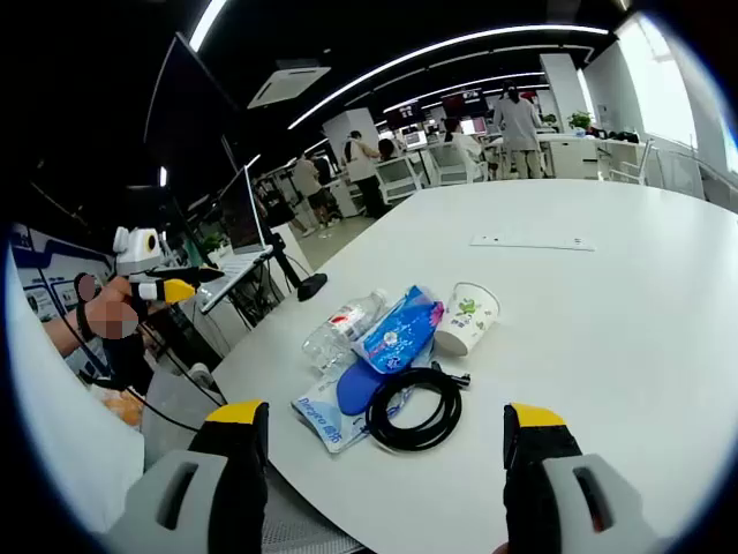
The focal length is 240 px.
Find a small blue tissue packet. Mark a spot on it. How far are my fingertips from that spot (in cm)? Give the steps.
Where the fingertips would meet: pixel (400, 389), depth ≈ 12.8 cm
Small blue tissue packet: pixel (390, 345), depth ≈ 33.3 cm
Ahead = object depth - fingertip depth = 33.3 - 12.8 = 20.5 cm
Right of the fingertips ≈ 0.3 cm
Down from the fingertips ≈ 2.1 cm
Distance = sqrt(ahead^2 + right^2 + down^2) = sqrt(20.5^2 + 0.3^2 + 2.1^2) = 20.6 cm
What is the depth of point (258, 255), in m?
0.599
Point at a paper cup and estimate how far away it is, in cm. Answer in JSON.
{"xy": [473, 308], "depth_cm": 29.4}
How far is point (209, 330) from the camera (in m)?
1.443
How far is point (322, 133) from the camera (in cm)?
445.5
